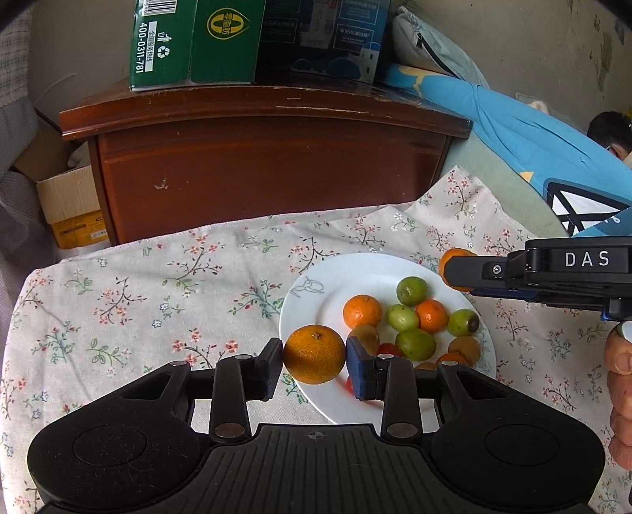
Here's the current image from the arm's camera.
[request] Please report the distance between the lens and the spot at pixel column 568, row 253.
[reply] Roughly 89 millimetres.
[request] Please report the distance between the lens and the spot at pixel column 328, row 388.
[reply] Roughly 197 millimetres.
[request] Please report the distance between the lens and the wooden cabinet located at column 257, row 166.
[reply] Roughly 293 millimetres.
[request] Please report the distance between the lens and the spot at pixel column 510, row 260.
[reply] Roughly 126 millimetres.
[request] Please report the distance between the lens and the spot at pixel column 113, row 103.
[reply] Roughly 172 millimetres.
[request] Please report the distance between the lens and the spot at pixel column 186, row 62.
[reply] Roughly 182 millimetres.
